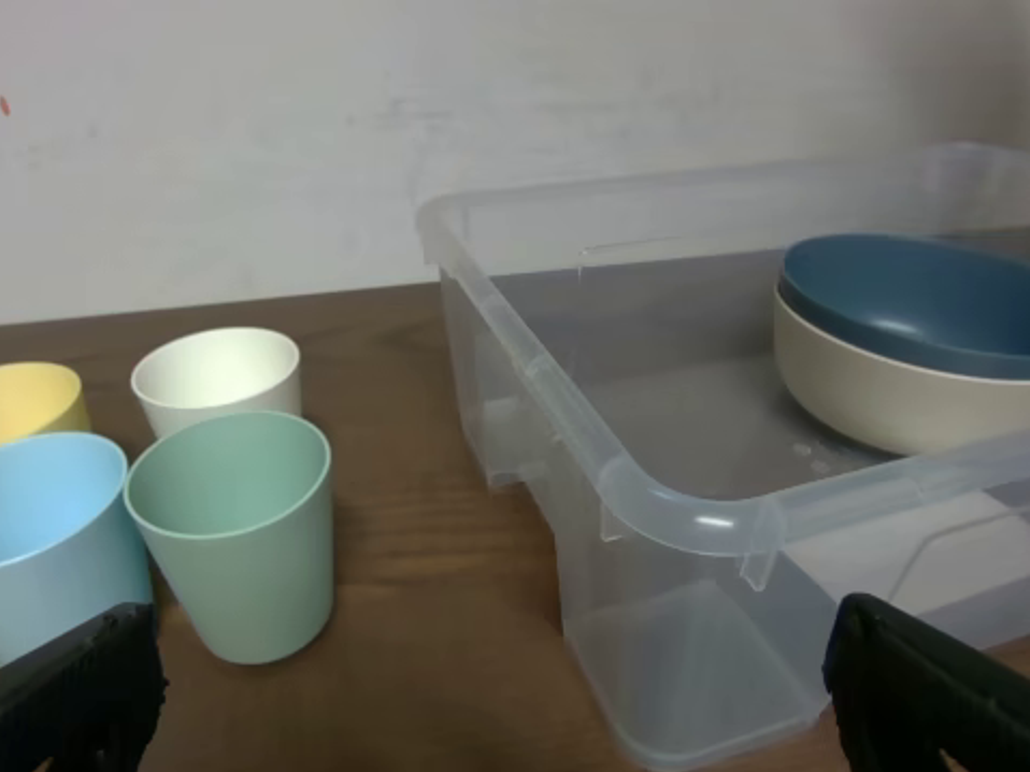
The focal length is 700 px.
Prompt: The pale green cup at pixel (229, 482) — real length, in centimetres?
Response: 10.1

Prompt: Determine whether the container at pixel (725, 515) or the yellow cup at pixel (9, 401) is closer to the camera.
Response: container

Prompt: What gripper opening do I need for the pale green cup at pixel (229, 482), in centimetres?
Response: 6.7

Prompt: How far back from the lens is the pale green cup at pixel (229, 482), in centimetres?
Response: 30.8

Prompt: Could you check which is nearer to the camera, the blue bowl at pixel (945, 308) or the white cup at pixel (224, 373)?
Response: white cup

